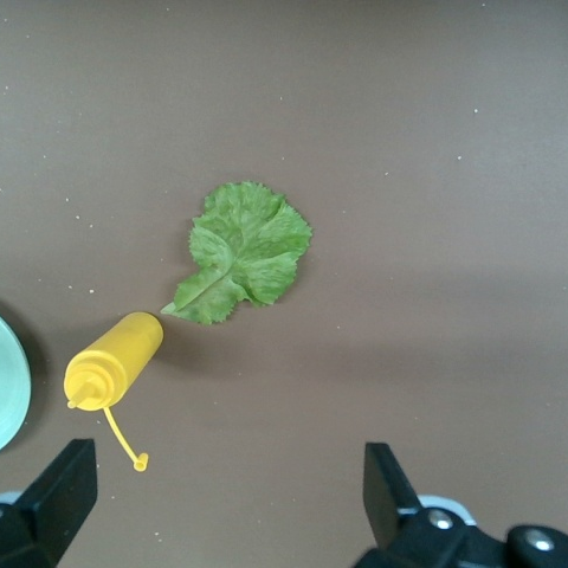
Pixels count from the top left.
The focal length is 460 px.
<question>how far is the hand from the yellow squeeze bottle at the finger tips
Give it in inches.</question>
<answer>8.1 inches.</answer>
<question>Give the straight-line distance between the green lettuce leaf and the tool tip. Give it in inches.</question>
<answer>12.3 inches.</answer>
